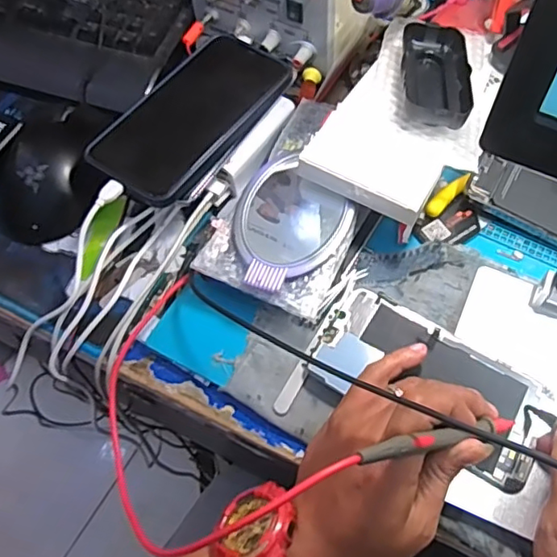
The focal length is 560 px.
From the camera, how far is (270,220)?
407 mm

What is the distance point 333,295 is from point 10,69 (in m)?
0.358

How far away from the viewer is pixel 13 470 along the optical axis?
1.241m

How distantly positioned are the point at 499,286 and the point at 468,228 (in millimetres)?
57

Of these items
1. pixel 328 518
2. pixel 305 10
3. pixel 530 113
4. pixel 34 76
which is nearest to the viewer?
pixel 530 113

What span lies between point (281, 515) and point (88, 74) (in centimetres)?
40.0

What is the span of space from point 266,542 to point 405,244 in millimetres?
228

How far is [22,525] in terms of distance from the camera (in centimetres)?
120.6

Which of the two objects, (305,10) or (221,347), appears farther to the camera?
(305,10)

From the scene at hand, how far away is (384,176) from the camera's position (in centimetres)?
38.9

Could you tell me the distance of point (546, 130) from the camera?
16.7 cm

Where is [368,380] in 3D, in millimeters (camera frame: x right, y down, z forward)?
(59, 64, 356)

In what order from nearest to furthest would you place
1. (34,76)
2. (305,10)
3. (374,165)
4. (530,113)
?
1. (530,113)
2. (374,165)
3. (305,10)
4. (34,76)

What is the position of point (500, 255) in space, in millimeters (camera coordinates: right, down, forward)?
(178, -19, 421)

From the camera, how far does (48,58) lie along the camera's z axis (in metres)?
0.522

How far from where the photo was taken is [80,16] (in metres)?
0.540

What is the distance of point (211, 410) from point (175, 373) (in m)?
0.037

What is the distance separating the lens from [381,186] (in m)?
0.384

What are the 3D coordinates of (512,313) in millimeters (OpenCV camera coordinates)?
(172, 25, 389)

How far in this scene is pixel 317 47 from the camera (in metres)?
0.483

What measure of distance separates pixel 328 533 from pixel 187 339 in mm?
166

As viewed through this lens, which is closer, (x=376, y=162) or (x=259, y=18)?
(x=376, y=162)
